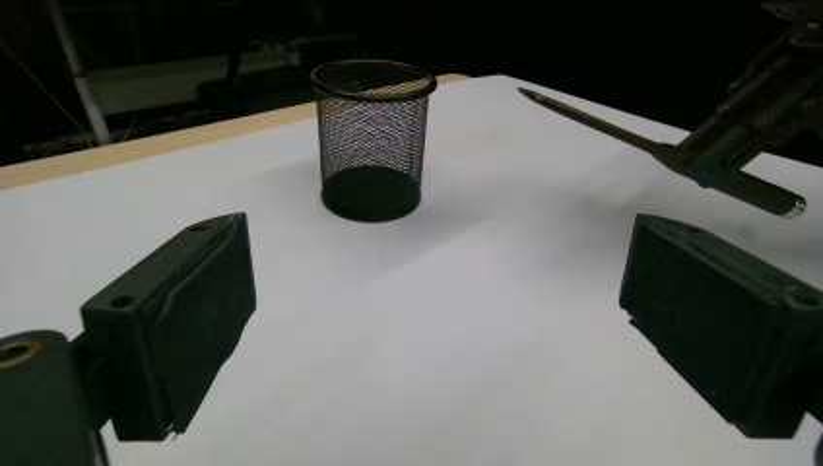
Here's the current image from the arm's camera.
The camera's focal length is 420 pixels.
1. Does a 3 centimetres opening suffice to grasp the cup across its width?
no
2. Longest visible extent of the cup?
12.8 centimetres
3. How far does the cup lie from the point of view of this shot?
30.9 centimetres
